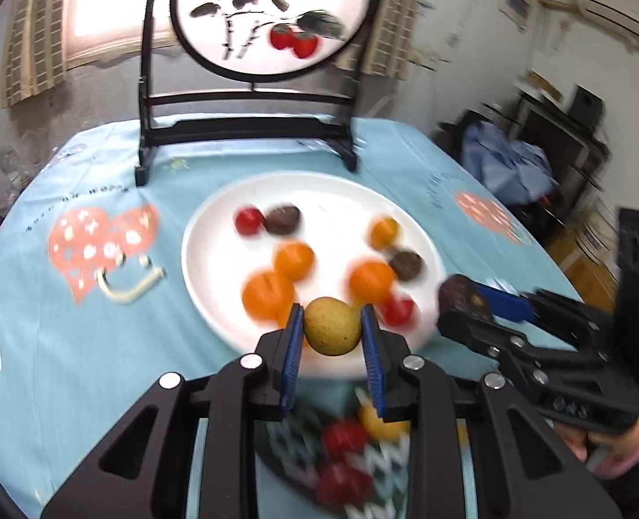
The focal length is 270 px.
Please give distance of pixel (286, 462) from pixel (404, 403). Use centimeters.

About 14 cm apart.

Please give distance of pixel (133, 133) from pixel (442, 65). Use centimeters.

About 130 cm apart.

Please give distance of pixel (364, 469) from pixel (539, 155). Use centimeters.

About 144 cm apart.

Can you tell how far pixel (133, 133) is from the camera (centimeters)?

About 41 cm from the camera.

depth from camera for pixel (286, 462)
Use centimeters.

It's roughly 15 cm from the lens.

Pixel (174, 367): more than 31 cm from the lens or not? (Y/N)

N

